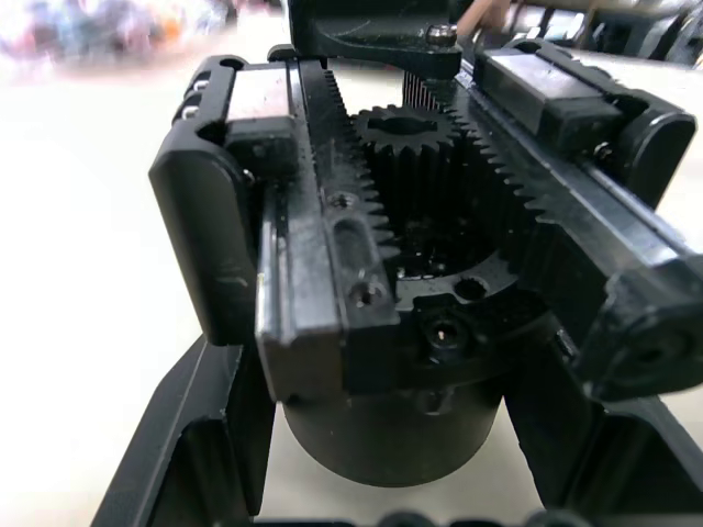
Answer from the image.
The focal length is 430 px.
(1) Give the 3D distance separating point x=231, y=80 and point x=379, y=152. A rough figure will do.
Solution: I'd say 25 mm.
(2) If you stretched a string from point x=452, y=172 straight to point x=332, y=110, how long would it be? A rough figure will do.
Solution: Just about 20 mm.
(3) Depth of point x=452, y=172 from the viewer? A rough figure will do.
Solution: It's about 65 mm away.
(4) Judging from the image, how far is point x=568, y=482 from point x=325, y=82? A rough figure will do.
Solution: It comes to 74 mm.
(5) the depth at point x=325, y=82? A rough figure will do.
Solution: I'd estimate 74 mm.
